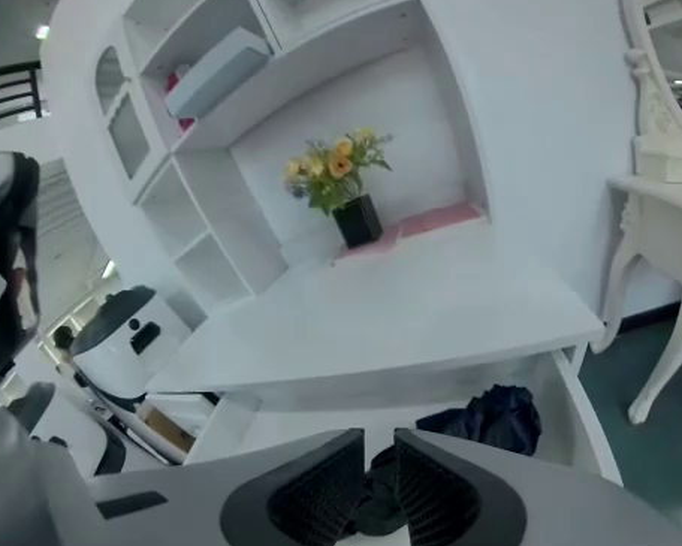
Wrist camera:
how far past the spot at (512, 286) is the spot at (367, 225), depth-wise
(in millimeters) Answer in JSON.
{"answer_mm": 358}
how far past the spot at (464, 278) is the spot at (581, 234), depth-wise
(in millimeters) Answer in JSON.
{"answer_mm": 237}
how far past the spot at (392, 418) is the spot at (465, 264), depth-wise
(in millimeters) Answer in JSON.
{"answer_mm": 44}
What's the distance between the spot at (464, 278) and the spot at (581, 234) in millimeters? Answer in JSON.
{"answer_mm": 696}
